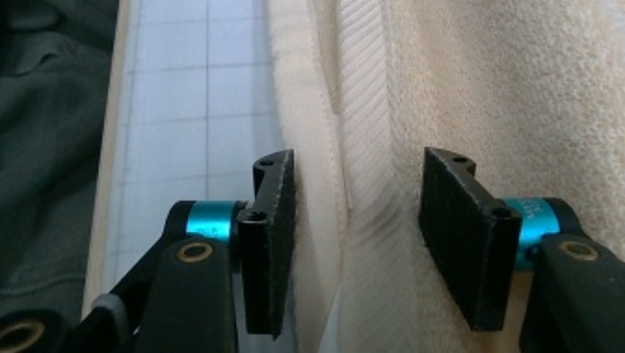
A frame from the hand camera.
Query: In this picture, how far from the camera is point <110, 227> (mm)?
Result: Around 109 millimetres.
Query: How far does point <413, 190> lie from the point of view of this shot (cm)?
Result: Roughly 10.3 centimetres from the viewpoint.
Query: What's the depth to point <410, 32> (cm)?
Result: The depth is 13.2 centimetres.
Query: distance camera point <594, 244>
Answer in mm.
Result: About 69 millimetres from the camera.
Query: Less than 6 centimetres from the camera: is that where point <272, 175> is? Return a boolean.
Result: False
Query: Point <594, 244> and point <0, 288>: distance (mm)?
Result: Around 195 millimetres.
